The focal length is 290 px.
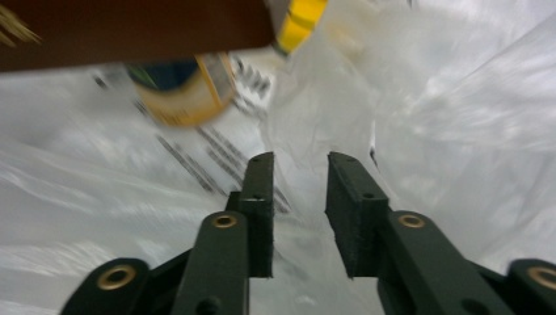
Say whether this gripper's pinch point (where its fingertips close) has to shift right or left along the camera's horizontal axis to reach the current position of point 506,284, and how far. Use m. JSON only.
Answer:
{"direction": "right", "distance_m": 0.038}

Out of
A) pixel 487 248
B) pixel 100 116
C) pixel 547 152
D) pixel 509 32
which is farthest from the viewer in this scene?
pixel 509 32

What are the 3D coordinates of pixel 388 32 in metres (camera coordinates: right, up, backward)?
(0.082, 0.092, -0.208)

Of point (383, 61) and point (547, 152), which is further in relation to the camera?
point (383, 61)

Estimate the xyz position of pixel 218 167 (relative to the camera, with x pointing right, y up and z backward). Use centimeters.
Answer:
(-3.3, -0.6, -15.9)

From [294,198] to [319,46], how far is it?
0.393ft

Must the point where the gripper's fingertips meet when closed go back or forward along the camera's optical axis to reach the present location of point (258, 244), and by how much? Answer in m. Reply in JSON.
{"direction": "back", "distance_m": 0.035}

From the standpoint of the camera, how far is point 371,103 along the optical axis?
0.589 ft

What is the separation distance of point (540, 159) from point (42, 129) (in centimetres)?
29.0

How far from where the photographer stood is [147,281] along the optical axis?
0.057m

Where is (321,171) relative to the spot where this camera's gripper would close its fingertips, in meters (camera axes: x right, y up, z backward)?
(0.015, -0.001, -0.042)

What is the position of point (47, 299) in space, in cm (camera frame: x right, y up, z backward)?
(-10.2, -6.3, -12.5)

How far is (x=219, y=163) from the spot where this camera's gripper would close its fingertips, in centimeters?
6.3

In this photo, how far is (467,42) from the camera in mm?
206

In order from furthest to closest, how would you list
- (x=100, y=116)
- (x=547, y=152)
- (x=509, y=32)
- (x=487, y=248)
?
(x=509, y=32) → (x=100, y=116) → (x=547, y=152) → (x=487, y=248)

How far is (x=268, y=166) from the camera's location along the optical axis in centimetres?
9.7

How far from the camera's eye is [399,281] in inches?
2.48

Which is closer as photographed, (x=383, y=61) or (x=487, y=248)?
(x=487, y=248)

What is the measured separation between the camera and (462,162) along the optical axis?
0.156m

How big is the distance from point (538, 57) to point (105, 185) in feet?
0.933

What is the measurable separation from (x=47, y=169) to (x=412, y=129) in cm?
21.4

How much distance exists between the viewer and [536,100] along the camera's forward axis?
0.170 metres

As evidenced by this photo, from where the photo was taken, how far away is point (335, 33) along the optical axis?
8.14 inches

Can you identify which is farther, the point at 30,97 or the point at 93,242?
the point at 30,97

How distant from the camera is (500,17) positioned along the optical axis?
220 mm

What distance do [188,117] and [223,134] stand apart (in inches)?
0.91
